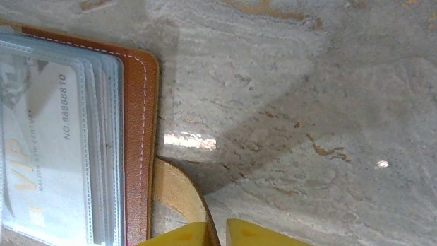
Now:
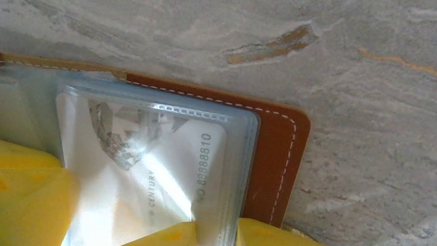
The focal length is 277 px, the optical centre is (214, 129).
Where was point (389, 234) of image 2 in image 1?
[232, 151]
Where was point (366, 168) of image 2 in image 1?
[199, 91]
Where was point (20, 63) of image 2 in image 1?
out of view
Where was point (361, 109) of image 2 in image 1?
[182, 38]
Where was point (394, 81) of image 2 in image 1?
[198, 10]
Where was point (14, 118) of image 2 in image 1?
out of view
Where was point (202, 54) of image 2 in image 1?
[63, 5]
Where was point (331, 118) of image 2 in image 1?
[163, 48]
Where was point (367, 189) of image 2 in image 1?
[205, 110]
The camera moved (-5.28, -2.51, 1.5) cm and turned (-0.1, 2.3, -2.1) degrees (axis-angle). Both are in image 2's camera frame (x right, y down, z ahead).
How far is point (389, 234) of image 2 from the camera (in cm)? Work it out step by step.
Match in image 1: (232, 151)
Lens distortion: small
With the camera's turn undone = (232, 151) rotated by (0.1, -2.3, 2.1) degrees = (220, 151)
Parallax in x = 220 − 389 = -169 px
Pixels from centre = 220 − 214 = 6 px
Depth = (focal length × move right − pixels from centre × move ahead) / parallax = (277 × (-5.28) − 6 × 1.5) / (-169) = (-1462.56 − 9) / (-169) = -1471.56 / (-169) = 8.7 cm
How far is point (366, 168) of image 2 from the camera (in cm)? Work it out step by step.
Match in image 1: (199, 91)
Lens distortion: small
With the camera's turn undone = (199, 91) rotated by (0.1, -2.3, 2.1) degrees = (189, 90)
Parallax in x = 189 − 366 = -177 px
Pixels from centre = 189 − 214 = -25 px
Depth = (focal length × move right − pixels from centre × move ahead) / parallax = (277 × (-5.28) − (-25) × 1.5) / (-177) = (-1462.56 − (-37.5)) / (-177) = -1425.06 / (-177) = 8.1 cm
